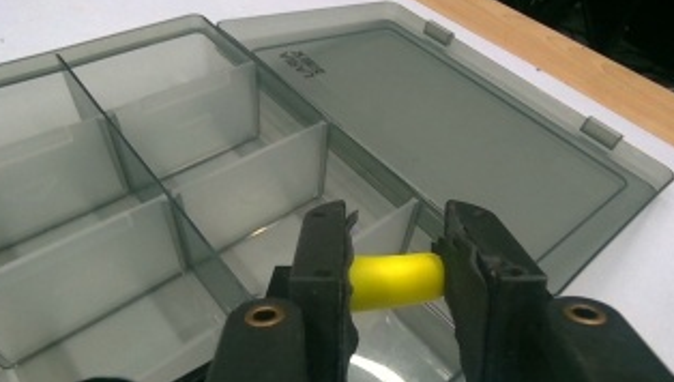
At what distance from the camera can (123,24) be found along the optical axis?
0.294 metres

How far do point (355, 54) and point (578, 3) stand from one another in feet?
6.100

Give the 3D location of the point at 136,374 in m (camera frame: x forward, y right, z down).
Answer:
(0.149, -0.064, 0.059)

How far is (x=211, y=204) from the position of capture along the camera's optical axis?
16.3 centimetres

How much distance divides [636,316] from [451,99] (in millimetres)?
140

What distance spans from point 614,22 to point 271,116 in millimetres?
1458

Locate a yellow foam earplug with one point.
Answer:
(393,277)

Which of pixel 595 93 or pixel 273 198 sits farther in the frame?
pixel 595 93

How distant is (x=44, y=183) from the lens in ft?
0.560

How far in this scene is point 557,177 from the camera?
0.222 m

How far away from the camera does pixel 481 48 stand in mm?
306

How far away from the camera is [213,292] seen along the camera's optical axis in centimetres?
16.3

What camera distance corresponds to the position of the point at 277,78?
0.192 m

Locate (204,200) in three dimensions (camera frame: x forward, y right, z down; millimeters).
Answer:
(159, -44, 3)

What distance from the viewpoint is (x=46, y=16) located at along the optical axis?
11.49 inches

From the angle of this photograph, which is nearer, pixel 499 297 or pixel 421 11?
pixel 499 297

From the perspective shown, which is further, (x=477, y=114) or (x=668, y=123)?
(x=668, y=123)

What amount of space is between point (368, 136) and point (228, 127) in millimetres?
66
